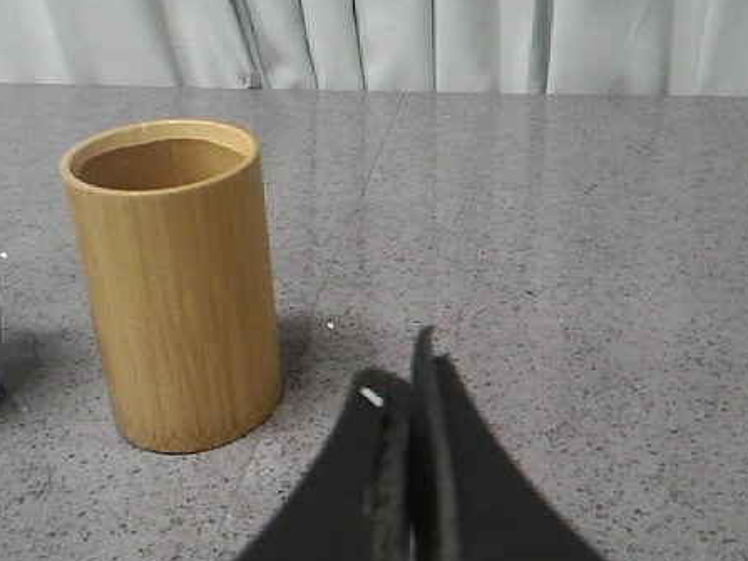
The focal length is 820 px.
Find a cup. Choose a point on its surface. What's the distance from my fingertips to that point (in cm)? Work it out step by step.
Where the fingertips would meet: at (412, 429), depth ≈ 11.7 cm
Cup: at (168, 206), depth ≈ 31.8 cm
Forward = object depth - fingertip depth = 31.8 - 11.7 = 20.1 cm
Right of the fingertips ≈ -8.9 cm
Down from the fingertips ≈ -3.1 cm
Straight-line distance = √(forward² + right² + down²) = √(20.1² + (-8.9)² + (-3.1)²) = 22.2 cm
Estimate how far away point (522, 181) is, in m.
0.622
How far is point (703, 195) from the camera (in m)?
0.591
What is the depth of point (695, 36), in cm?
76.2
